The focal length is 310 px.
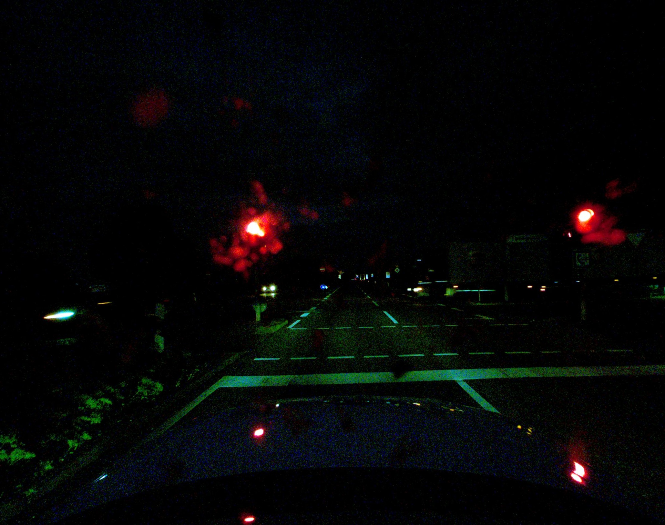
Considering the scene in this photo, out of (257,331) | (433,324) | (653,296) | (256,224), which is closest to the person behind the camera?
(257,331)

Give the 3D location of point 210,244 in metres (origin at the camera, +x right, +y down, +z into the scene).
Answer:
(-13.68, -1.93, 35.94)

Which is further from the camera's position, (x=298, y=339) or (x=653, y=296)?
(x=653, y=296)

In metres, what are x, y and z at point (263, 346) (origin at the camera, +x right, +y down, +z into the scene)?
(-1.61, 1.94, 7.27)

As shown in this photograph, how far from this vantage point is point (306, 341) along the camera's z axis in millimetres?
7734

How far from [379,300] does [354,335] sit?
13.6m

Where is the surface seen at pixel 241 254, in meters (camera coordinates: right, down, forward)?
(-3.12, -0.28, 10.96)

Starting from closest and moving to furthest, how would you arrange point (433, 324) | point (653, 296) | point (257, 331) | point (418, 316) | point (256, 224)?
point (257, 331) < point (433, 324) < point (256, 224) < point (418, 316) < point (653, 296)

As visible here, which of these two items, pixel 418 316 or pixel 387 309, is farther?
pixel 387 309

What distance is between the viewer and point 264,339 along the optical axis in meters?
8.20

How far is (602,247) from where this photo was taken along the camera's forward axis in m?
21.7

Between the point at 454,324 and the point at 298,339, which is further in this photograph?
the point at 454,324

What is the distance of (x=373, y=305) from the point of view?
17972 millimetres

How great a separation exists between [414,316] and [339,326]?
12.3 feet

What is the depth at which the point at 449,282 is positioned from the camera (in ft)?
70.8

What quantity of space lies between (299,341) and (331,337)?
0.87m

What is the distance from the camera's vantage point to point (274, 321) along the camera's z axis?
10.7 meters

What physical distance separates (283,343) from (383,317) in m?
5.51

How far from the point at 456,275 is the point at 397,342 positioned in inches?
624

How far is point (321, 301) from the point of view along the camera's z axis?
891 inches

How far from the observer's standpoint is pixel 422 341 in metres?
7.25

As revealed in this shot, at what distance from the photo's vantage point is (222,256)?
36449mm

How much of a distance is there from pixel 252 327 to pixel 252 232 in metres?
3.12
